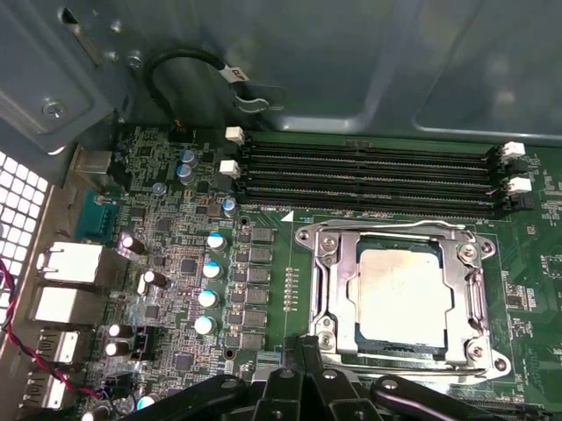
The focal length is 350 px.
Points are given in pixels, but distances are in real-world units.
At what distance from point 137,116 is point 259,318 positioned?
0.134m

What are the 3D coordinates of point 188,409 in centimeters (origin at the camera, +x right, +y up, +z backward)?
(-2.4, -5.0, -8.9)

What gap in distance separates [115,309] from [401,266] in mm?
144

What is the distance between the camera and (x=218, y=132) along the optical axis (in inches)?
8.19

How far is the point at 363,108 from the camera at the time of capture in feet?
0.612

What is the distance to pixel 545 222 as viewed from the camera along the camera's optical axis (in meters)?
0.185

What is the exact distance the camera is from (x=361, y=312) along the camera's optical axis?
6.47 inches

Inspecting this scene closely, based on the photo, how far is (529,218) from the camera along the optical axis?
18.5 cm

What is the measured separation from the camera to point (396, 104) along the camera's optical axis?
0.590ft

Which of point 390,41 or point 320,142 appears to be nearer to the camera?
point 390,41

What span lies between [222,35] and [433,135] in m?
0.128

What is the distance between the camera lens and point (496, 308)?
0.170 m

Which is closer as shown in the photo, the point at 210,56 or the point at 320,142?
the point at 210,56

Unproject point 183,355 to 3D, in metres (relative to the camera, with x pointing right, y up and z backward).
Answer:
(-0.046, -0.067, -0.166)

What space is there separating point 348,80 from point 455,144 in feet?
0.258

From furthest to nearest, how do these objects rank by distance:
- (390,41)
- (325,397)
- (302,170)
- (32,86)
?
(302,170), (390,41), (32,86), (325,397)

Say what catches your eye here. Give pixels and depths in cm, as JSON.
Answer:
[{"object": "cpu", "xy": [399, 294], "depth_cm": 16.6}]

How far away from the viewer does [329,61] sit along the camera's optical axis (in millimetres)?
158
